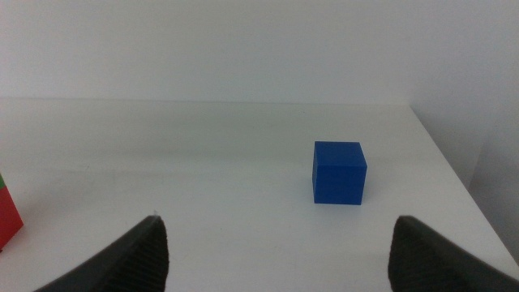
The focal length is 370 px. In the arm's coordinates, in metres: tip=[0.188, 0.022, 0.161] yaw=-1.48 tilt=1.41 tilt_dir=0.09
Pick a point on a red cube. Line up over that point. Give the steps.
Red cube: at (6, 214)
Spot straight below the gripper: below the picture
Error right in the picture ≈ -0.238 m
Error up in the picture ≈ 0.175 m
Picture right, in the arm's axes = (cos(yaw), sin(yaw)) = (cos(-1.48), sin(-1.48)) = (0.091, -0.996)
Picture up, in the arm's axes = (-sin(yaw), cos(yaw)) = (0.996, 0.091)
Move = error right × picture right + error up × picture up = -0.238 × (0.091, -0.996) + 0.175 × (0.996, 0.091) = (0.153, 0.253) m
Target = tip + move = (0.188, 0.022) + (0.153, 0.253) = (0.341, 0.275) m
Distance to move = √(0.153² + 0.253²) = 0.296 m
Lined up already (within 0.02 m)? 0.296 ≥ 0.02, so no
